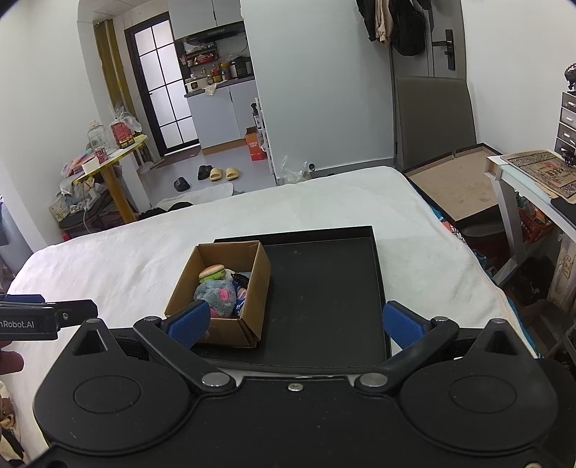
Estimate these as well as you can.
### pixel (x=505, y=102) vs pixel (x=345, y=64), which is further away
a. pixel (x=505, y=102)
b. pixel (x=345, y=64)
b

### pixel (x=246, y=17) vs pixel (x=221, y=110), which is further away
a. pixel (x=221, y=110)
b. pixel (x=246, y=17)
a

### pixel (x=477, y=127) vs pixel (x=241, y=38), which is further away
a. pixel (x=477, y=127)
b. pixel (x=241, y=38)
b

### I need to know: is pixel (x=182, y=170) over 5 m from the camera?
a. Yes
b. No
b

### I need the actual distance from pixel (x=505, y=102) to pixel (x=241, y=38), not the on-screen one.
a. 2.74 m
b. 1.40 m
a

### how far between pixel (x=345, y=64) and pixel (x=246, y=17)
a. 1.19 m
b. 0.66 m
b

